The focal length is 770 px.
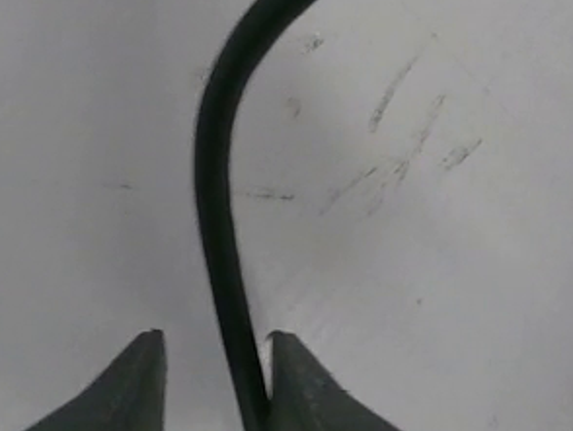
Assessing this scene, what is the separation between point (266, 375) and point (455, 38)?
8.2cm

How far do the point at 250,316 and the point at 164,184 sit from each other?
0.111 feet

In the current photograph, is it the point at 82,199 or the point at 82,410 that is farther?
the point at 82,199

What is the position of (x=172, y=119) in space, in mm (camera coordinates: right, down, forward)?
(-23, -19, 155)

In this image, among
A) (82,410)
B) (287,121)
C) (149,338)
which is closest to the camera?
(82,410)

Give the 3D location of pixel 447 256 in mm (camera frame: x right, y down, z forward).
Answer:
(35, 9, 172)

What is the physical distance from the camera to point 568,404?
0.183 m

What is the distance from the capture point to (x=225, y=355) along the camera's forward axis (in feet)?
0.537

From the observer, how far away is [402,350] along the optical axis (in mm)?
173

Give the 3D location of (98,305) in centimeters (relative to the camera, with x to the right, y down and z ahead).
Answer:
(-3.9, 1.9, 15.6)

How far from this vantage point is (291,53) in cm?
15.9

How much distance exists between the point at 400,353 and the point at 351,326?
0.013m

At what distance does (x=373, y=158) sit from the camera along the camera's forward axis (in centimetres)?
16.6

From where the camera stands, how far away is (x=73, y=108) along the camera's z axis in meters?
0.151

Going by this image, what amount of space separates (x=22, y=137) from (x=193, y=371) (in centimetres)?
6.0

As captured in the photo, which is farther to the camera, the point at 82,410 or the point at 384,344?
the point at 384,344

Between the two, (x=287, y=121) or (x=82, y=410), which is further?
(x=287, y=121)

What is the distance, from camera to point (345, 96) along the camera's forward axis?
0.535 ft

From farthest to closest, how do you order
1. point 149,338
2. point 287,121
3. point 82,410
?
point 287,121, point 149,338, point 82,410

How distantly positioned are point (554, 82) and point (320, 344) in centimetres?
7.6

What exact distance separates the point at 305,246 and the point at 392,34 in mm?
48

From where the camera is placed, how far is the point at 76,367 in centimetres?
15.7

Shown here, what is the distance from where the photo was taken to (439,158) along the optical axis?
0.555 ft
